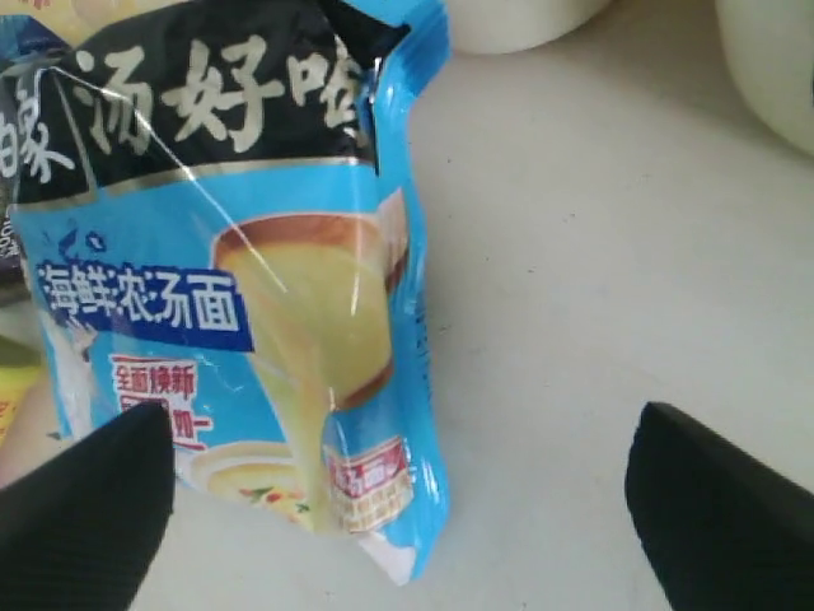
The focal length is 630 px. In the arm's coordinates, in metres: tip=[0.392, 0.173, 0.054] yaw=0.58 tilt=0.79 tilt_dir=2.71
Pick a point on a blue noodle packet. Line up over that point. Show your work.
Blue noodle packet: pixel (255, 292)
Spot straight below the gripper: (505, 452)
Offset right in the picture ≈ -0.039 m
Offset up in the picture ≈ 0.035 m
Picture right, in the arm's axes = (cos(yaw), sin(yaw)) = (cos(0.58), sin(0.58)) = (0.836, 0.548)
Picture up, in the arm's axes = (-sin(yaw), cos(yaw)) = (-0.548, 0.836)
Move = offset right × picture right + offset up × picture up = -0.039 × (0.836, 0.548) + 0.035 × (-0.548, 0.836) = (-0.052, 0.008) m
Goal = tip + move = (0.392, 0.173) + (-0.052, 0.008) = (0.340, 0.181) m
Distance to move = √((-0.052)² + 0.008²) = 0.053 m
Already lined up (within 0.02 m)? 0.053 ≥ 0.02, so no
